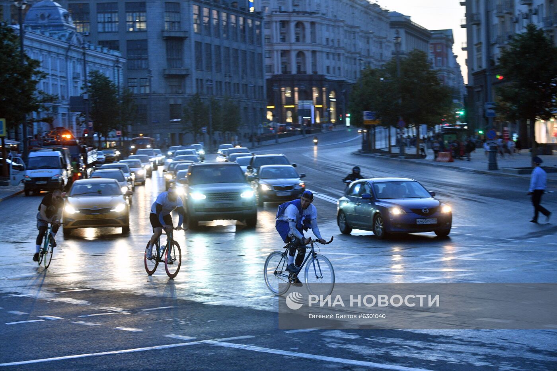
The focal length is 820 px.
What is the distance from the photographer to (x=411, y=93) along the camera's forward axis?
2717 inches

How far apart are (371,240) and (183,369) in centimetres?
1191

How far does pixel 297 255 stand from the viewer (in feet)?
37.6

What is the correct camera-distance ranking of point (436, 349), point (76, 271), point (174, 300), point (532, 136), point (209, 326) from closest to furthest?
1. point (436, 349)
2. point (209, 326)
3. point (174, 300)
4. point (76, 271)
5. point (532, 136)

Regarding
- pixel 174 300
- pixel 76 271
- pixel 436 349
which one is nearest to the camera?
pixel 436 349

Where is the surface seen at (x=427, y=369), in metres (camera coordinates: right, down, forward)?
(1.34, 1.65, 7.37)

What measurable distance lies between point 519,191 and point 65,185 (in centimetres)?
2366

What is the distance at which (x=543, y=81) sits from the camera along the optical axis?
4119 centimetres

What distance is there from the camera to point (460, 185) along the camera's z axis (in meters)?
37.4

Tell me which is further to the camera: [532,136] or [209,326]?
[532,136]

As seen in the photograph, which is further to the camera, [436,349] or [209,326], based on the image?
[209,326]

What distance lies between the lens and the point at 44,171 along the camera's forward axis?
41.1m

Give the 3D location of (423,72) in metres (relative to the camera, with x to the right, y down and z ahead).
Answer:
(12.06, -9.45, 68.44)

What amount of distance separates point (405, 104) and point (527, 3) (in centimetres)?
1297

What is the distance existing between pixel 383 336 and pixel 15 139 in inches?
2855

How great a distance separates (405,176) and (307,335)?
122ft

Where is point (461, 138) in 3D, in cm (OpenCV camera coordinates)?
(1762, -455, 7894)

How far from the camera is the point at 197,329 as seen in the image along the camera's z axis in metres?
9.48

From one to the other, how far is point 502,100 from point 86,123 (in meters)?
43.5

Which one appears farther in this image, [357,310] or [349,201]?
[349,201]

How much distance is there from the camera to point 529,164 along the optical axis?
50.4 metres

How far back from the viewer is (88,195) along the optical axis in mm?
22656

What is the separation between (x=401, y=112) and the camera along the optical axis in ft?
228
